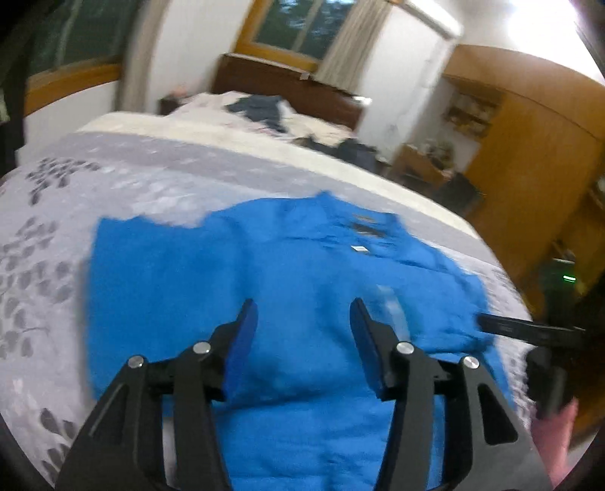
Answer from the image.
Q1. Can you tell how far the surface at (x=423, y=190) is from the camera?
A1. 187 cm

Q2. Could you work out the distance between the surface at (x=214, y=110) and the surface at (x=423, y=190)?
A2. 192 cm

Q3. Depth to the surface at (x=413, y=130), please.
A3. 227 cm

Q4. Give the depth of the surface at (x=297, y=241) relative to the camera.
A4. 26 cm

